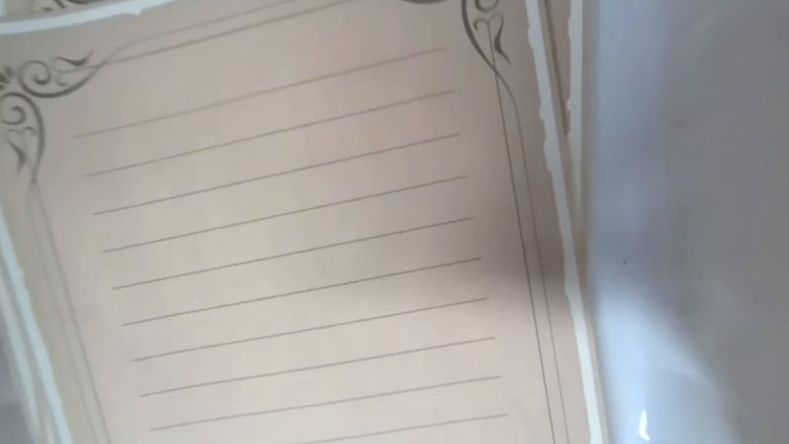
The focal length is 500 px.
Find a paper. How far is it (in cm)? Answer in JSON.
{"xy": [286, 220], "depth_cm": 15.8}
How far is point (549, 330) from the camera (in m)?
0.15
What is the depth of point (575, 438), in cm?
15.8
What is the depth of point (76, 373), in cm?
16.7
